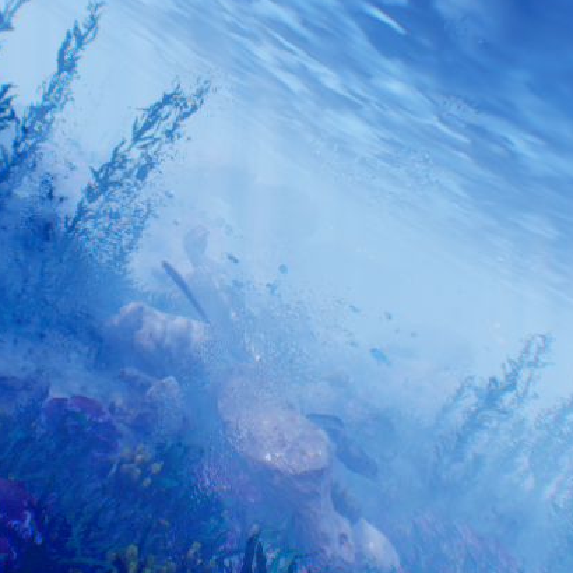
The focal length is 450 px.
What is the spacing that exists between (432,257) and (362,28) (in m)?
51.4

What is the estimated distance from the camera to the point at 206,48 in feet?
81.9

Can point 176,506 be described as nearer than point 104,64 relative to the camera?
Yes

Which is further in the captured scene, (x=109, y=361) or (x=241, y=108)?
(x=241, y=108)

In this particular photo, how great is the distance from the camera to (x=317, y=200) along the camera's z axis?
76.0 metres

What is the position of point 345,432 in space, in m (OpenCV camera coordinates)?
(1.65, 4.24, 14.36)

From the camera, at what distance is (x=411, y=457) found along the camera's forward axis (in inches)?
784

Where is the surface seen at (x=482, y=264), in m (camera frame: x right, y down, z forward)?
(18.23, -2.42, 45.06)

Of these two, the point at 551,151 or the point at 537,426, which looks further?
the point at 537,426

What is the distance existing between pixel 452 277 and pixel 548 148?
59.1 m

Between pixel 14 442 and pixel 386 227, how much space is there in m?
54.9

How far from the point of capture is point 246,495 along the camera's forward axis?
11.2 metres

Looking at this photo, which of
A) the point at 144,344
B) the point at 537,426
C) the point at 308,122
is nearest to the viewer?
the point at 144,344

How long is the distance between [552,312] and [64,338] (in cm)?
4896

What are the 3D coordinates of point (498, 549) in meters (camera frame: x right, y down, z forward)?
(5.84, 7.30, 14.65)

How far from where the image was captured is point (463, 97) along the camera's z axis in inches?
586

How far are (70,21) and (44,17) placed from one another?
1260cm

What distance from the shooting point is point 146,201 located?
32820mm

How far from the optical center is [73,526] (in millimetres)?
5953

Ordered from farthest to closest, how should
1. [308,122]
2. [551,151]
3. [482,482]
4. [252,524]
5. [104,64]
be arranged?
[104,64]
[308,122]
[482,482]
[551,151]
[252,524]

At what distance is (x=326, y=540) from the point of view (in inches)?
418

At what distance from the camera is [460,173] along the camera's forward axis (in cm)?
2264

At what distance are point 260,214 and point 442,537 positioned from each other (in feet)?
107
